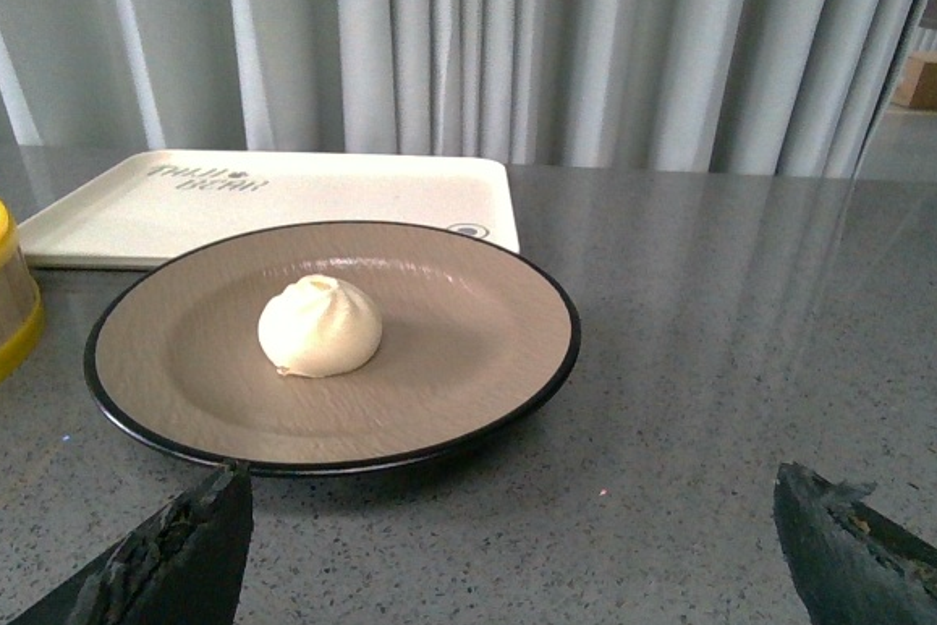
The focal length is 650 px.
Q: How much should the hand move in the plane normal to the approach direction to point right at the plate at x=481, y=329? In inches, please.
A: Move the gripper 0.3in right and 3.7in down.
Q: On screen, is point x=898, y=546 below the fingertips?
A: Yes.
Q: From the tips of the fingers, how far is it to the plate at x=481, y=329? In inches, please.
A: 9.1in away.
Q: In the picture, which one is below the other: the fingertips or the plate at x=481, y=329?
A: In the picture, the fingertips are below the plate at x=481, y=329.
